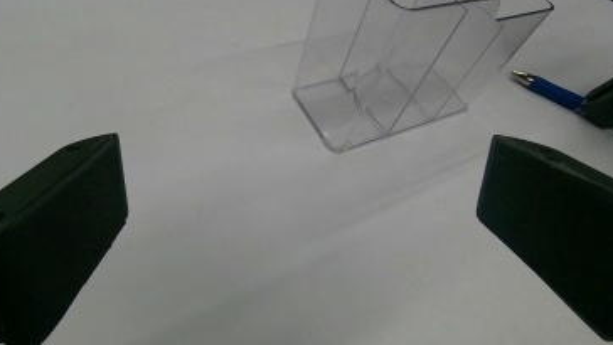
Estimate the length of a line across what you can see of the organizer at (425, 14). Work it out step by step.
Physical span ≈ 13.0 cm
Opposite edges: (305, 47), (519, 47)
Span in pixels = 519 − 305 = 214 px
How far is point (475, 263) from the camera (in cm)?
19.7
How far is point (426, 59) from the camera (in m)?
0.19
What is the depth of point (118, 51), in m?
0.25
